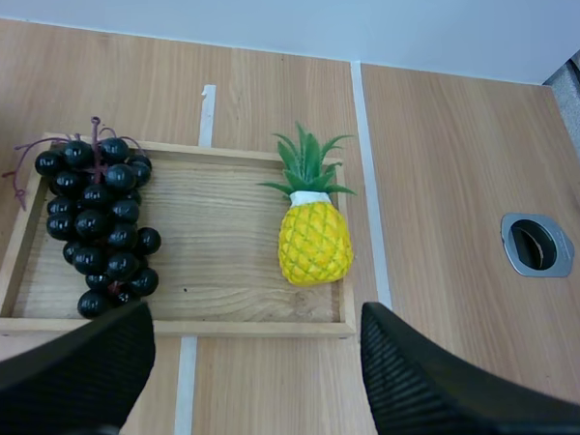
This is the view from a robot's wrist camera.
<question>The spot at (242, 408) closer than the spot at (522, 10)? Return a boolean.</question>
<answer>True</answer>
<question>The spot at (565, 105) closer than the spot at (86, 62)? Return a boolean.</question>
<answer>False</answer>
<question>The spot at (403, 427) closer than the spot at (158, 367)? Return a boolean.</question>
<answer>True</answer>
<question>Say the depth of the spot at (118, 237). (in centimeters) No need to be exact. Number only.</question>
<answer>26</answer>
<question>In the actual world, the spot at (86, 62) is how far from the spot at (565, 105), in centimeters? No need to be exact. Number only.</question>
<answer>56</answer>
